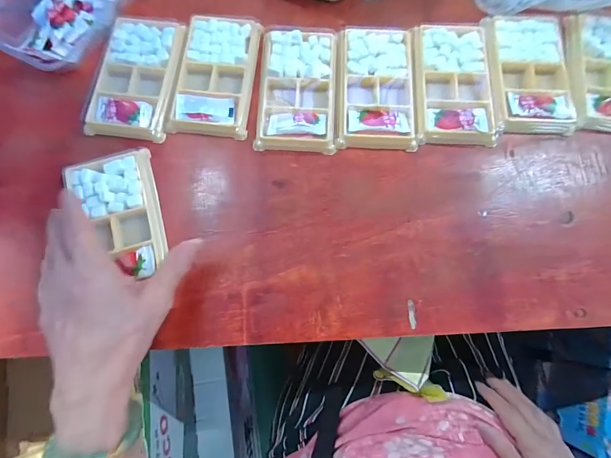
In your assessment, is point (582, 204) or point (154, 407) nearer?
point (582, 204)

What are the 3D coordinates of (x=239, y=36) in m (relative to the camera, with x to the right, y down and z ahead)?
(-0.070, -0.204, 0.336)

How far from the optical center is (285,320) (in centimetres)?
27.9

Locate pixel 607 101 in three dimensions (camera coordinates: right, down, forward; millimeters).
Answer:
(304, -128, 319)

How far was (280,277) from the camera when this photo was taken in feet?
0.941

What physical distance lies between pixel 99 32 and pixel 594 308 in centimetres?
56.0

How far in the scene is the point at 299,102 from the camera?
32.0 centimetres

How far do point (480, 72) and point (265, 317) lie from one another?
324 millimetres

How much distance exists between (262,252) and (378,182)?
0.131 metres

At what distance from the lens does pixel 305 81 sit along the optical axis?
32.4 cm

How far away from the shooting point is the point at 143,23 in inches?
13.38

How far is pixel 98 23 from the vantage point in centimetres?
34.1

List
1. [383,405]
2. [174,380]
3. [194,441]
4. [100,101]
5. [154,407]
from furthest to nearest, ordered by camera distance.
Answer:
1. [194,441]
2. [174,380]
3. [154,407]
4. [383,405]
5. [100,101]

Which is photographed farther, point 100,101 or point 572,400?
point 572,400

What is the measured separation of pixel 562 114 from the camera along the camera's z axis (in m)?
0.314

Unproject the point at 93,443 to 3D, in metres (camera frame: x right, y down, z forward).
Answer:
(-0.135, 0.136, 0.202)

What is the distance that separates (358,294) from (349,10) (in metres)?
0.317

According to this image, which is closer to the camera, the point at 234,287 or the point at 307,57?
the point at 234,287

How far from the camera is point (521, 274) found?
0.968 feet

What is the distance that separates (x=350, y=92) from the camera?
32.4cm

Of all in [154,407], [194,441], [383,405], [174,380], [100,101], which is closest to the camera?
[100,101]

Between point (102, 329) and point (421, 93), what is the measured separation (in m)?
0.342

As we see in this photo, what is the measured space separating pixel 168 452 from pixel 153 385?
0.107 metres
